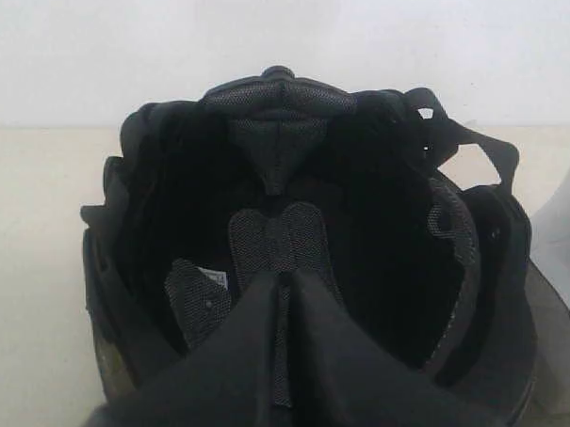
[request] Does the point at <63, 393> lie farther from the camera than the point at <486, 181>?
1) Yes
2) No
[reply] 2
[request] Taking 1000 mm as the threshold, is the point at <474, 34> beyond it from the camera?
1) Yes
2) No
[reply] 2
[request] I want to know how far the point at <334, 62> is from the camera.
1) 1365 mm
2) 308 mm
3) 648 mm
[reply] 3
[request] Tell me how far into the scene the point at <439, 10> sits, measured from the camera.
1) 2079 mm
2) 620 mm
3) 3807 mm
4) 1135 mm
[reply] 2
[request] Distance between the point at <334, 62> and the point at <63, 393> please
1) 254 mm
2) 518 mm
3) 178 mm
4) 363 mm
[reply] 2
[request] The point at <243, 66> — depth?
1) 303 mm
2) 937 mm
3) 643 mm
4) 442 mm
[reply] 3
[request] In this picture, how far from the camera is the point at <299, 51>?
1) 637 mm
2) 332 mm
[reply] 1
